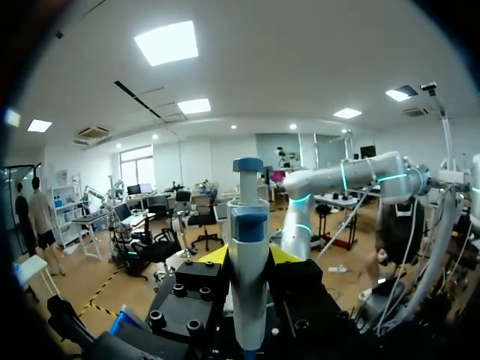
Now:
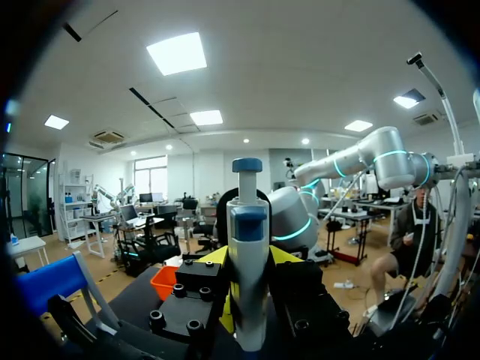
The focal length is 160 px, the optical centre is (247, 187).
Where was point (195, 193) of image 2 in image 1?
[183, 181]
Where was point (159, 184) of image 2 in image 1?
[146, 175]
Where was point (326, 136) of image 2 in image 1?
[314, 122]
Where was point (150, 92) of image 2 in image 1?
[136, 84]
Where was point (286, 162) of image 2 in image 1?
[278, 151]
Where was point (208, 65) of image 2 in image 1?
[199, 55]
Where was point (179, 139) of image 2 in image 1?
[165, 129]
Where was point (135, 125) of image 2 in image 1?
[120, 118]
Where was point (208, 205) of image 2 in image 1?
[198, 194]
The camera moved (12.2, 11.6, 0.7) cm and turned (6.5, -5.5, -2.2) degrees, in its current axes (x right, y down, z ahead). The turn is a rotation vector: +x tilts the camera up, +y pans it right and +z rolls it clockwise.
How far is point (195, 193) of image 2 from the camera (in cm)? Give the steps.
In image 1: (183, 181)
Lens distortion: small
Corrected for the turn = (183, 181) rotated by (-6.5, 5.5, 2.2) degrees = (200, 197)
Parallax in x = 200 − 195 = 5 px, too small to triangulate
Depth ≈ 518.0 cm
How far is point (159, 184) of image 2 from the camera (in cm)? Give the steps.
In image 1: (146, 175)
Lens distortion: too large to triangulate
Depth ≈ 524.3 cm
